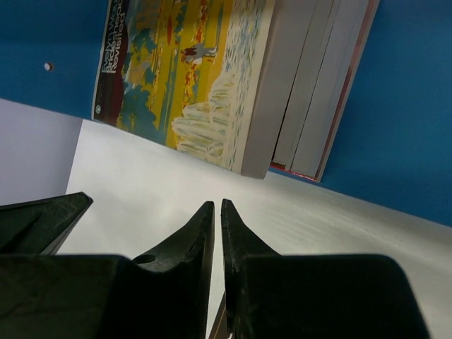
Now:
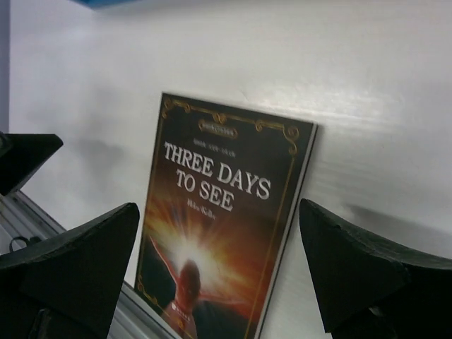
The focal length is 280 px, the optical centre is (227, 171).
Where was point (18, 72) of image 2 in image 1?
[82, 149]
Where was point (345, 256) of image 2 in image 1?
on the gripper
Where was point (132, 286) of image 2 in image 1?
out of view
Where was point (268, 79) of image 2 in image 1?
hidden
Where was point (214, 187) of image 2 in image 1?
out of view
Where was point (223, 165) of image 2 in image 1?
out of view
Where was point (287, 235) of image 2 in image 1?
out of view
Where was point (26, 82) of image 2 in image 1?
[88, 162]
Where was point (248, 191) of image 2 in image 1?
out of view
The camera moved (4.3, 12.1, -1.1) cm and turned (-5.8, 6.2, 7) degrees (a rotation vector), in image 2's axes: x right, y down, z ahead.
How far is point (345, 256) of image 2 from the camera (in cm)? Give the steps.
Same point in image 1: it moves with the camera, so can't triangulate
Depth ≈ 9.1 cm
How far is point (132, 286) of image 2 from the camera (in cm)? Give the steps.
Same point in image 1: out of view, so can't triangulate
Depth ≈ 30.4 cm
